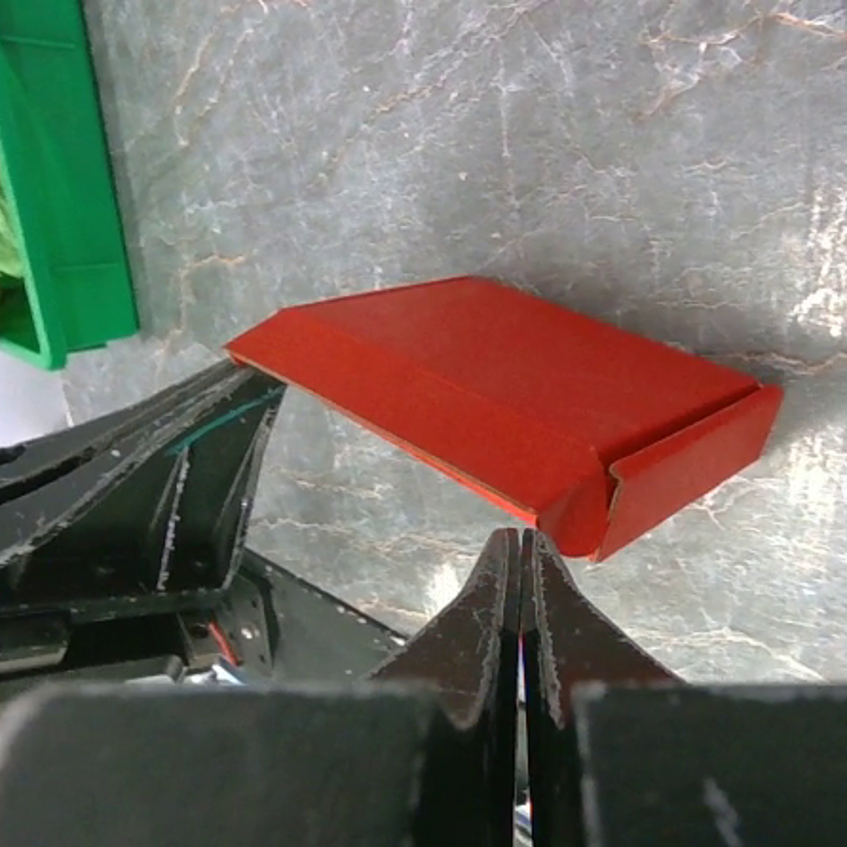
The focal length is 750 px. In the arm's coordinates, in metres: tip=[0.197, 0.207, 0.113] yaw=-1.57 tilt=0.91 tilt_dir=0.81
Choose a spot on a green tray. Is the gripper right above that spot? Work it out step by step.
Green tray: pixel (59, 190)
Spot straight below the gripper: (610, 505)
Error right in the picture ≈ -0.429 m
Error up in the picture ≈ 0.084 m
Picture right, in the arm's axes = (cos(yaw), sin(yaw)) = (cos(-1.57), sin(-1.57)) = (0.001, -1.000)
Picture up, in the arm's axes = (-sin(yaw), cos(yaw)) = (1.000, 0.001)
Move = error right × picture right + error up × picture up = -0.429 × (0.001, -1.000) + 0.084 × (1.000, 0.001) = (0.084, 0.429) m
Target = tip + move = (0.197, 0.207) + (0.084, 0.429) = (0.281, 0.636) m
Length of the move = √(0.084² + 0.429²) = 0.437 m
Lined up (within 0.02 m)? 0.437 ≥ 0.02, so no
